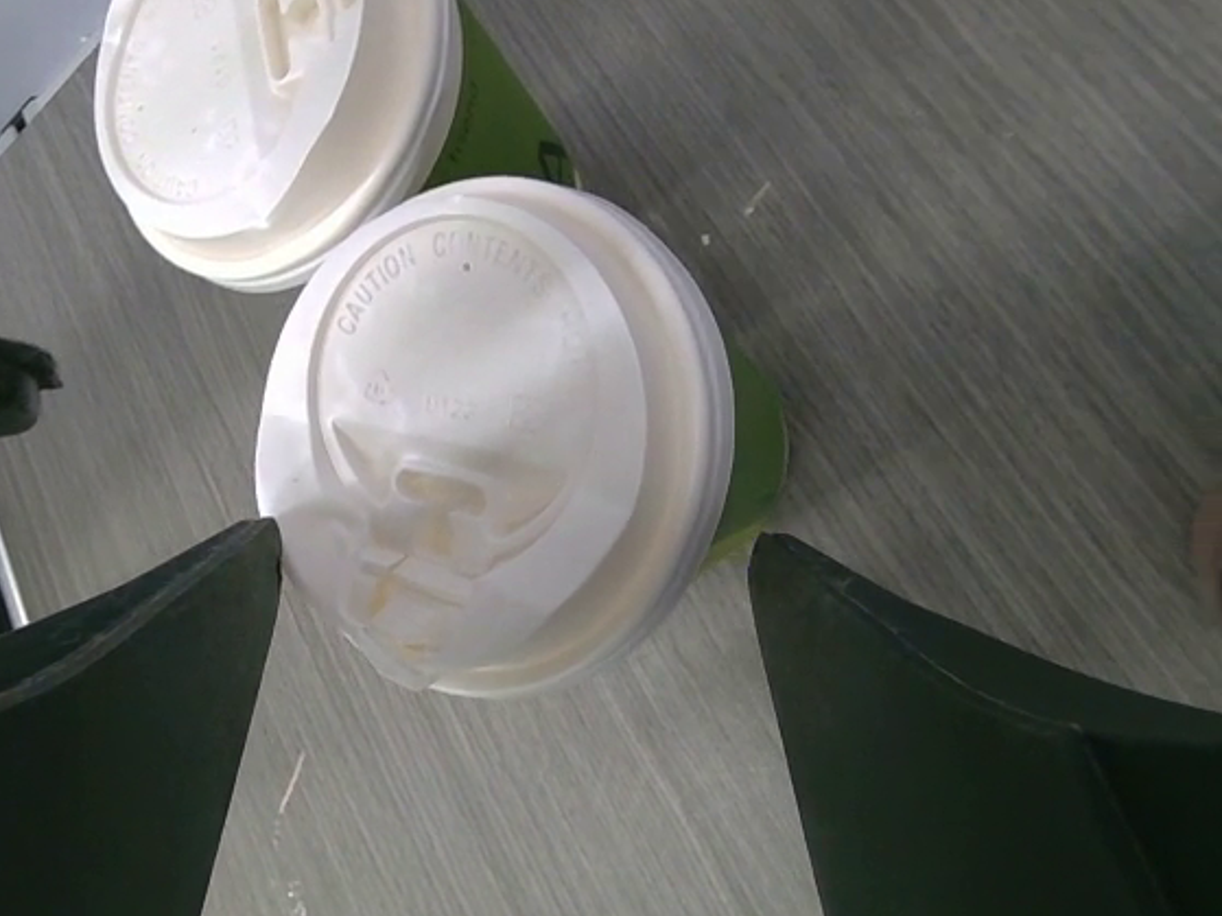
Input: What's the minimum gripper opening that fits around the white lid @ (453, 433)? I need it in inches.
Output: 2.7 in
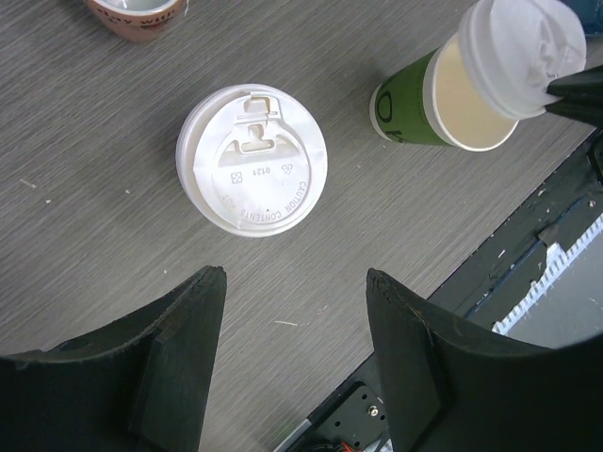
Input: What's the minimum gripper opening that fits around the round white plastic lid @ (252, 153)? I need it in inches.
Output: 3.4 in
